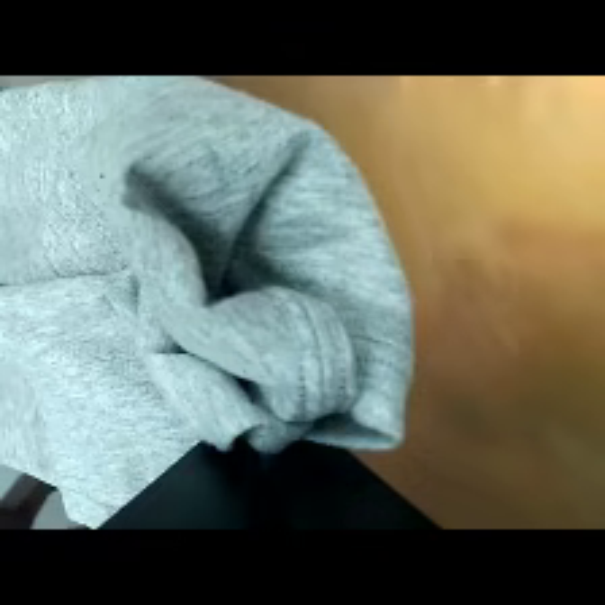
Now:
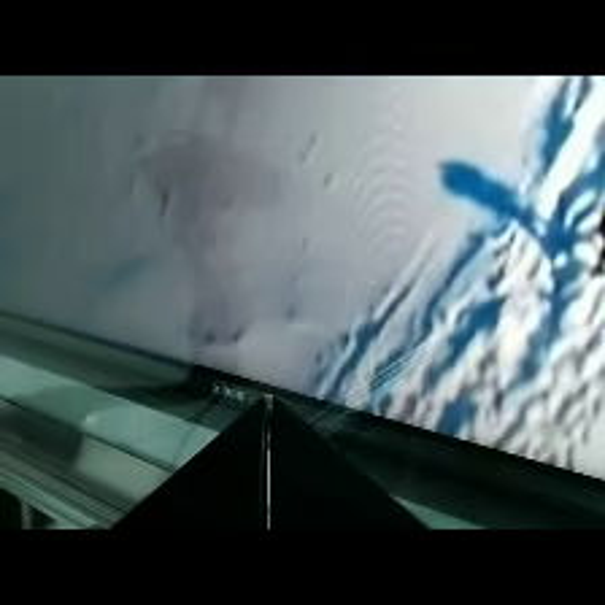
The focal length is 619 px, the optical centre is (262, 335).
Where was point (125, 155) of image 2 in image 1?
out of view
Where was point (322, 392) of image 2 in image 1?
out of view
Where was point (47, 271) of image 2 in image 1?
out of view
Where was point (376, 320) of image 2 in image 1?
out of view
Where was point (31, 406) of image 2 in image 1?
out of view
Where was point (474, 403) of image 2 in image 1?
out of view
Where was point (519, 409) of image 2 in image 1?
out of view
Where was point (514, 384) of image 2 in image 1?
out of view
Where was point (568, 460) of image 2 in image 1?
out of view
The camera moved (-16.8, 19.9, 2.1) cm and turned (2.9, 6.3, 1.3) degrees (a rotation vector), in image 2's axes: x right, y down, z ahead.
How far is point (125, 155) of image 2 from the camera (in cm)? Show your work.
Same point in image 1: out of view, so can't triangulate
Depth ~ 40.4 cm
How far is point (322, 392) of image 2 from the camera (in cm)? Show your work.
Same point in image 1: out of view, so can't triangulate
Depth ~ 35.6 cm
